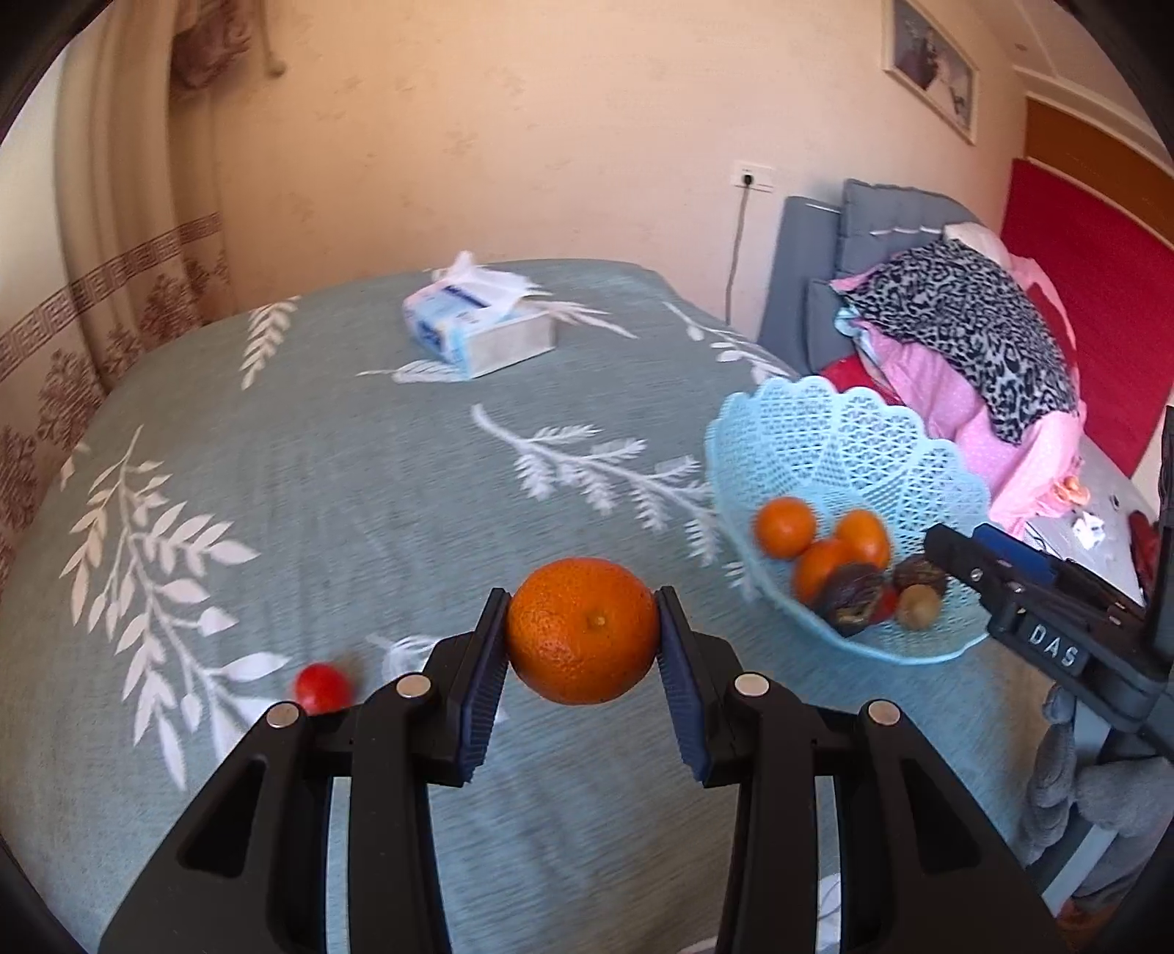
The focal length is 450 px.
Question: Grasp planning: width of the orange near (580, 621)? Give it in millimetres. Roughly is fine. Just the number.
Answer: 37

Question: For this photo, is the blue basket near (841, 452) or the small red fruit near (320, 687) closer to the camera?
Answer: small red fruit

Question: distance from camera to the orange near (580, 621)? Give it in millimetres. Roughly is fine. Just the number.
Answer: 98

